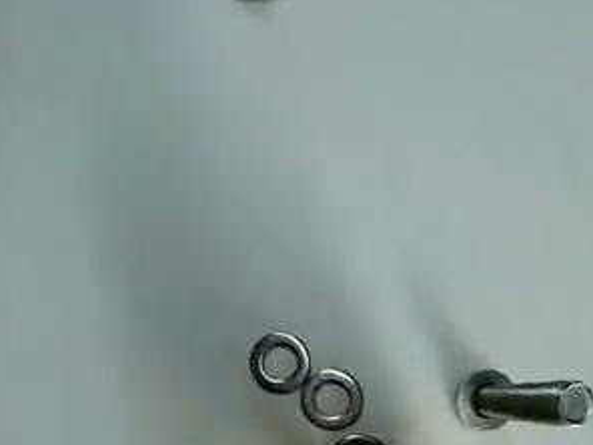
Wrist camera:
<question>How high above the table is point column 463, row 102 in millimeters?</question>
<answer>0 mm</answer>
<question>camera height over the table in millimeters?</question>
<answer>136 mm</answer>
